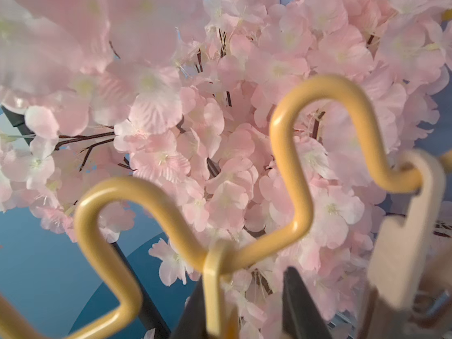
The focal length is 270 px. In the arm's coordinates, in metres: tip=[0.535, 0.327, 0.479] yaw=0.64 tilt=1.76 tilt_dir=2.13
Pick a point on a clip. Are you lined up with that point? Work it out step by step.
Clip: at (214, 305)
Going straight down, the gripper lands at: (245, 289)
Offset right in the picture ~ -0.006 m
Offset up in the picture ~ -0.014 m
Picture right, in the arm's axes = (cos(yaw), sin(yaw)) = (cos(0.64), sin(0.64)) = (0.802, 0.597)
Picture up, in the arm's axes = (-sin(yaw), cos(yaw)) = (-0.597, 0.802)
Move = offset right * picture right + offset up * picture up = -0.006 * (0.802, 0.597) + (-0.014) * (-0.597, 0.802) = (0.004, -0.015) m
New position = tip + move = (0.535, 0.327) + (0.004, -0.015) = (0.539, 0.312) m
Distance to move = sqrt(0.004**2 + (-0.015)**2) = 0.016 m
Lined up (within 0.02 m)? 0.016 < 0.02, so yes
